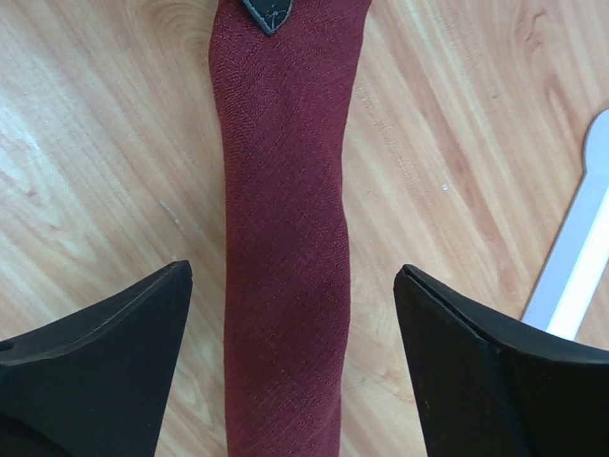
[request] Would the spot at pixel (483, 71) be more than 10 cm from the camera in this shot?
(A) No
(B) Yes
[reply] (B) Yes
